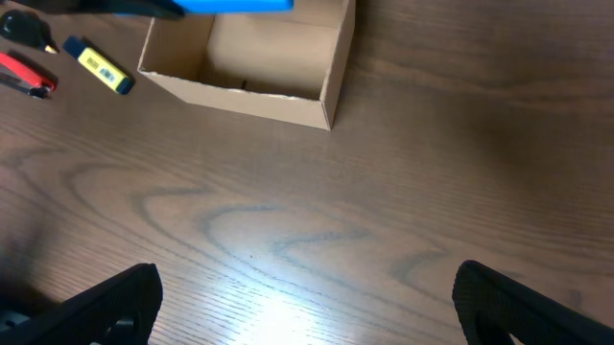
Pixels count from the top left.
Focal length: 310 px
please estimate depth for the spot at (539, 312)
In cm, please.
approx. 6.2 cm
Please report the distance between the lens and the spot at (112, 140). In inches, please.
approx. 16.3 in
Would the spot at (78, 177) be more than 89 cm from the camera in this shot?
no
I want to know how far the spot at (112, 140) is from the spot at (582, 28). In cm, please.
approx. 58.6 cm
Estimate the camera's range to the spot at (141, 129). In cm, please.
approx. 40.9 cm
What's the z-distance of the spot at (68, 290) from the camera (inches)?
approx. 15.6 in
